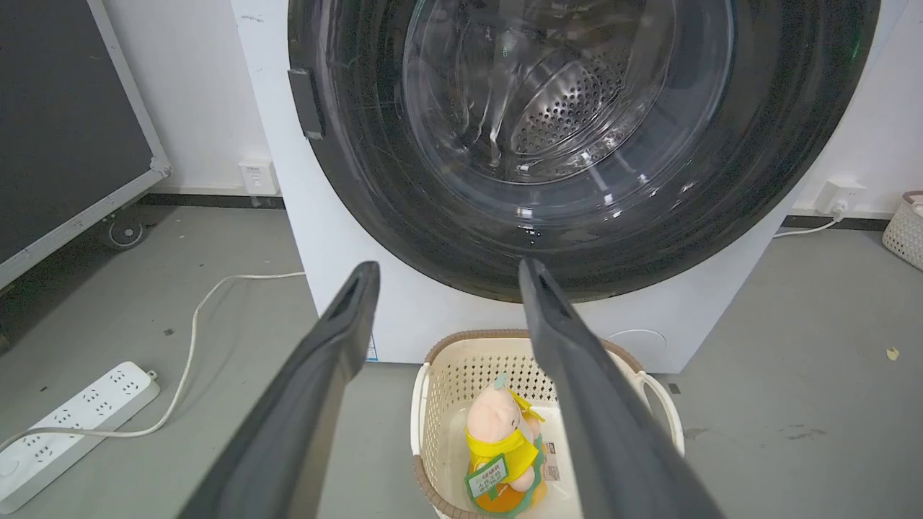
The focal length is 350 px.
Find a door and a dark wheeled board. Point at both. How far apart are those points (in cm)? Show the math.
Door: at (375, 181), depth ~ 35.9 cm
Dark wheeled board: at (65, 130), depth ~ 68.3 cm
Offset in the image plane ~ 75.1 cm
Depth offset = 68.3 - 35.9 = 32.4 cm
Total distance = sqrt(offset in the image plane**2 + depth offset**2) = sqrt(75.1**2 + 32.4**2) = 81.8 cm
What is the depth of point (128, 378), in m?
0.578
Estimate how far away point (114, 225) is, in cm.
86.8
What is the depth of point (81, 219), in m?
0.735
